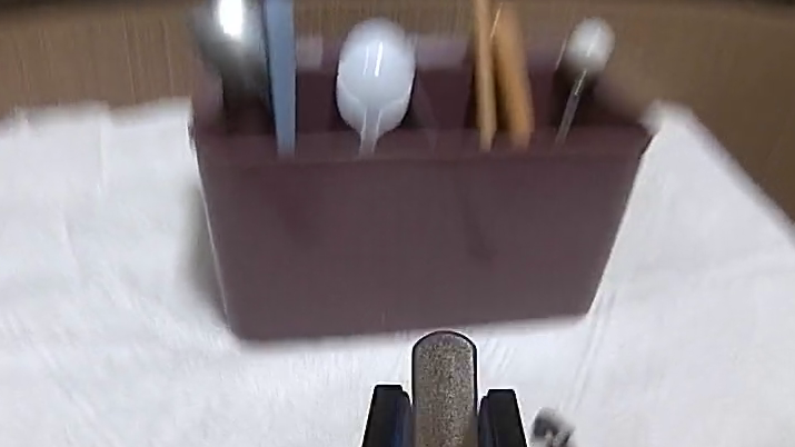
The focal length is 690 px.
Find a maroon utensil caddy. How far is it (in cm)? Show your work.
Position in the image: (328, 238)
Opposite edges: (205, 207), (635, 175)
Span in the image = sqrt((635 - 205)^2 + (207 - 175)^2) = 431 px
Physical span ≈ 17.3 cm
Distance from the camera = focal length * physical span / span in the image = 690 * 17.3 / 431 = 27.7 cm
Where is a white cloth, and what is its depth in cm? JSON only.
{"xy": [26, 398], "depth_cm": 25.3}
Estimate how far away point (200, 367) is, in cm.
28.4
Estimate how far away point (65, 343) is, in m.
0.281
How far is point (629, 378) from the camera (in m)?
0.304
